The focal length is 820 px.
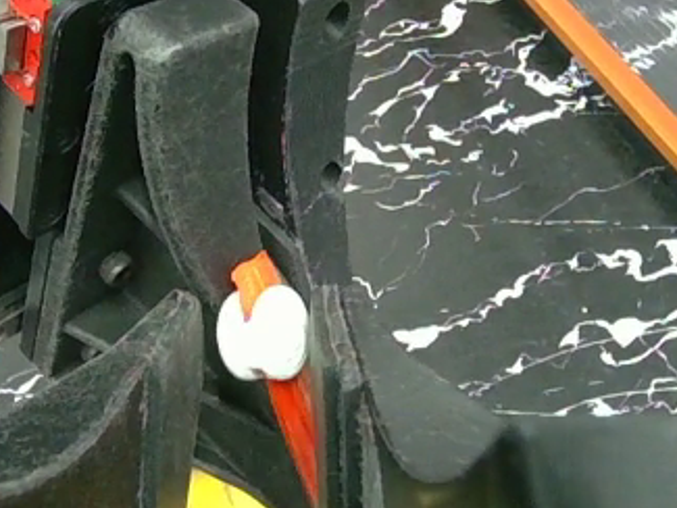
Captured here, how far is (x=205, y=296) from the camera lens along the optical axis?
0.142m

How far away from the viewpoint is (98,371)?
99mm

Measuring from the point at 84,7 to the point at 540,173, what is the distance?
40.8 centimetres

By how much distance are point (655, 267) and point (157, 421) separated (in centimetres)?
40.6

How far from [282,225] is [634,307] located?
0.332 metres

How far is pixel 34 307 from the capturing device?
16.4cm

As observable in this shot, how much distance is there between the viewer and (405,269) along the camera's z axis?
17.89 inches

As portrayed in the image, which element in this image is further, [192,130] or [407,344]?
[407,344]

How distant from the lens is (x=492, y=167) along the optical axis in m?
0.488

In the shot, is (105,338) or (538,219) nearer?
(105,338)

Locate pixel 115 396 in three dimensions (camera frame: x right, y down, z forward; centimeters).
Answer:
(-2.5, 1.6, 9.0)

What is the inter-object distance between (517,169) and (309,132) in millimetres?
357

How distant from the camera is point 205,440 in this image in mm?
181

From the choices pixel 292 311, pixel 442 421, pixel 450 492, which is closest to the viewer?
pixel 450 492

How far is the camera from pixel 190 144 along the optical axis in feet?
0.408

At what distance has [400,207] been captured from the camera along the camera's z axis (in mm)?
476

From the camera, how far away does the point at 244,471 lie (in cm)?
17.8

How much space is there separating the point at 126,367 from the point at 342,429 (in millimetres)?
31

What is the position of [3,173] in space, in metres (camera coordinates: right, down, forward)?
(-0.057, -0.014, 0.136)

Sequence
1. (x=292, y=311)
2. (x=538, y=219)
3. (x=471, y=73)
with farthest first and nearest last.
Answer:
(x=471, y=73) > (x=538, y=219) > (x=292, y=311)

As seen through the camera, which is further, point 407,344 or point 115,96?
point 407,344

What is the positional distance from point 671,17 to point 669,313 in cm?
22.4

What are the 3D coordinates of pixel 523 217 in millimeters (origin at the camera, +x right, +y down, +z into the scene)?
(105, -21, 470)
